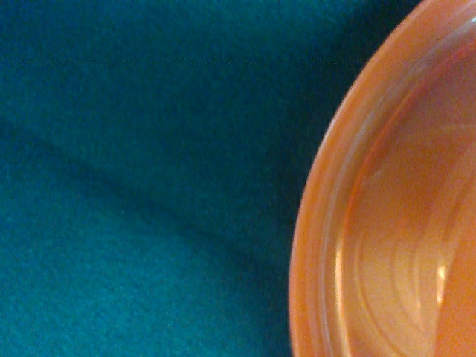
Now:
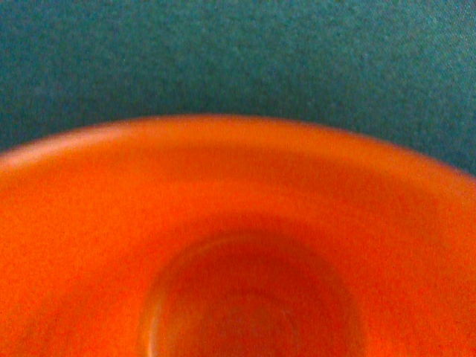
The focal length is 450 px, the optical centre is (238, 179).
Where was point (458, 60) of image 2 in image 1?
out of view
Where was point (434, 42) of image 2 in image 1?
out of view
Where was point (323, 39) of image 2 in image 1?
out of view
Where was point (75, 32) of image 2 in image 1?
out of view
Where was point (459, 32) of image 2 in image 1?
out of view
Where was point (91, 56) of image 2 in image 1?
out of view
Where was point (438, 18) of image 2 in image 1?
out of view
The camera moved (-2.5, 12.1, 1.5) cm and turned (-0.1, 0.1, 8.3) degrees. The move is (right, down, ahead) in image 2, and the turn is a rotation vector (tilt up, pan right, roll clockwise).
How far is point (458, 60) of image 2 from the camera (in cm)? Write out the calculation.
Same point in image 1: out of view, so can't triangulate
Estimated depth ≈ 11.3 cm
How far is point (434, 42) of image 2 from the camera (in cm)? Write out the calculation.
Same point in image 1: out of view, so can't triangulate
Estimated depth ≈ 11.3 cm
